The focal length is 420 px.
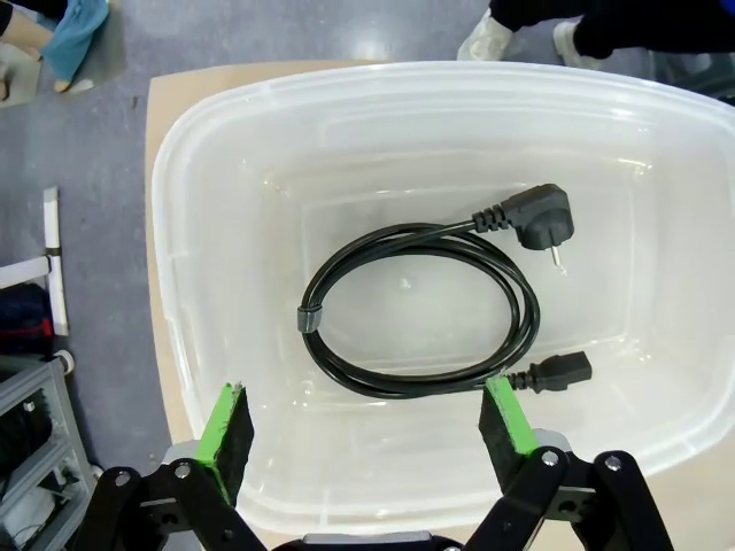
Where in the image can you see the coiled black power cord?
[419, 311]

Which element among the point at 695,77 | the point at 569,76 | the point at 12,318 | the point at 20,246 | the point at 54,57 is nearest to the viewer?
the point at 569,76

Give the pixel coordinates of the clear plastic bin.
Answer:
(208, 150)

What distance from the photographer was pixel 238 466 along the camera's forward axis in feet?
0.387

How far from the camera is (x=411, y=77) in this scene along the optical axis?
0.489 feet

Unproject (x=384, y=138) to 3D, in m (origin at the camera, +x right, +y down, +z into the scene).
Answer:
(0.010, -0.081, 0.225)

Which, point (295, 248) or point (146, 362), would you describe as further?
point (146, 362)

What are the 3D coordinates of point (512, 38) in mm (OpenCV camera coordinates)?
(395, -660, 945)

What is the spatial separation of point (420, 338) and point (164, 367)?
0.637ft

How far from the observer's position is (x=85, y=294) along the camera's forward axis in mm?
1174

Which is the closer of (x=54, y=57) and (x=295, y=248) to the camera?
(x=295, y=248)

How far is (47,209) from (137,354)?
58.6 cm

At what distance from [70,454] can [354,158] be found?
1.517 meters

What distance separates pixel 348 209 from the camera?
0.259 m

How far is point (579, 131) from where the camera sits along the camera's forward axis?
225 millimetres

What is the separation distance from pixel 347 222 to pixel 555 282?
151 millimetres

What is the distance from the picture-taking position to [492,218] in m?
0.236

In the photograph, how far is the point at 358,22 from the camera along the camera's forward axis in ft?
3.361

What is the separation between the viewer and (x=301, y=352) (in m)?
0.276
